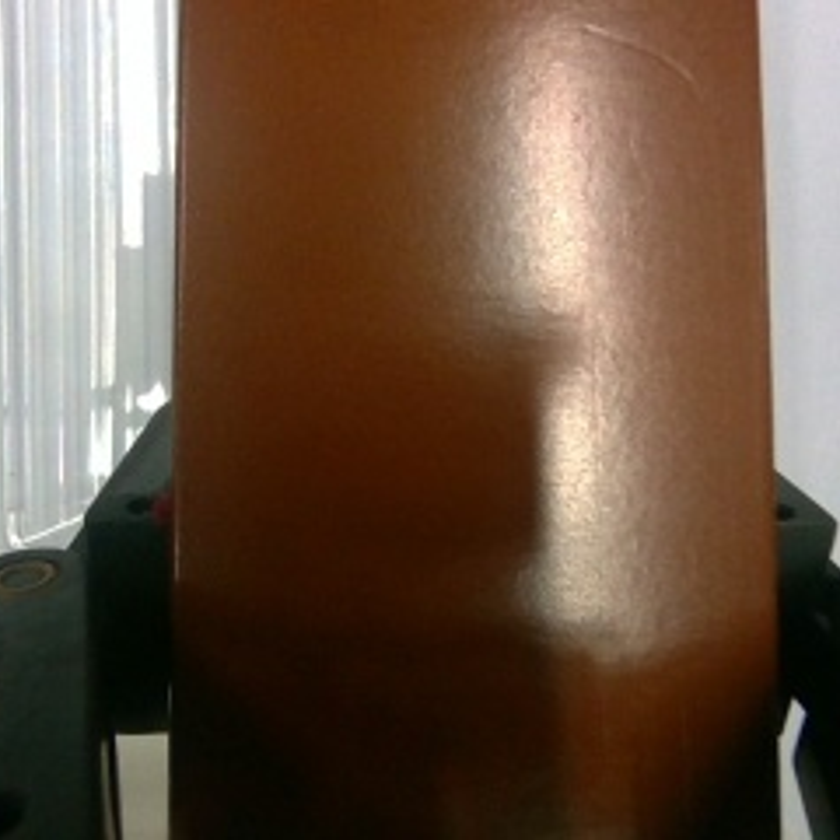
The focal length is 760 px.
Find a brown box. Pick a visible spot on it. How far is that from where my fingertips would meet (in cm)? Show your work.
Where the fingertips would meet: pixel (418, 470), depth ≈ 11.4 cm
Brown box: pixel (467, 404), depth ≈ 6.7 cm
Forward = object depth − fingertip depth = 6.7 − 11.4 = -4.7 cm
Right of the fingertips ≈ 0.0 cm
Down from the fingertips ≈ -0.9 cm
Total distance = √(forward² + right² + down²) = √((-4.7)² + 0.0² + (-0.9)²) = 4.8 cm
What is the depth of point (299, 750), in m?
0.069
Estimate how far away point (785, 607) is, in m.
0.078
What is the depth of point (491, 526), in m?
0.067
